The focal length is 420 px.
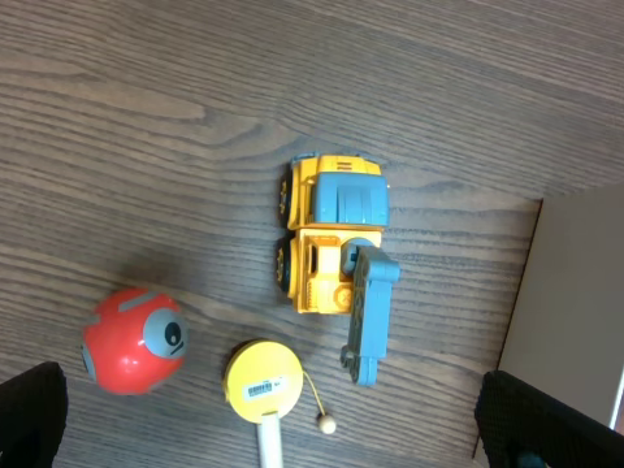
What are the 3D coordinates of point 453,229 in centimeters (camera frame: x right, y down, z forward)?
(9.8, -0.3, 30.6)

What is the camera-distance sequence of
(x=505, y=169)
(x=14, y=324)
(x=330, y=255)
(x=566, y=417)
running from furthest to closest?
(x=505, y=169)
(x=14, y=324)
(x=330, y=255)
(x=566, y=417)

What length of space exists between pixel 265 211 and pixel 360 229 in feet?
0.26

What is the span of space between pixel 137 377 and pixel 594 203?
0.944ft

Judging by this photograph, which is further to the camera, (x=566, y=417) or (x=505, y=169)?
(x=505, y=169)

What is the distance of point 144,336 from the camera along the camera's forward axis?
0.21 meters

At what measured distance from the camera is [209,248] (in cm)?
27.4

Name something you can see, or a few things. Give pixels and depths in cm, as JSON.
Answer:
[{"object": "yellow truck", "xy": [328, 234], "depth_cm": 22.7}]

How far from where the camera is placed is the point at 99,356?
207mm

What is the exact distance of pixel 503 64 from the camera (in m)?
0.32

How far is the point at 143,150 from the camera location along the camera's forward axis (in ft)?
0.89

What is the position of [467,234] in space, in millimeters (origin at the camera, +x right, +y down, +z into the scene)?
(109, 1, 308)

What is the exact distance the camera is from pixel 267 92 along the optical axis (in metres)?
0.29

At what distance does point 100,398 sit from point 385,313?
7.35 inches

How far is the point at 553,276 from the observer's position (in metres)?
0.29

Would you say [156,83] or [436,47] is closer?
[156,83]

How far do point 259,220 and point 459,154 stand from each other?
0.496ft

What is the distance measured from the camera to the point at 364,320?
0.21 metres
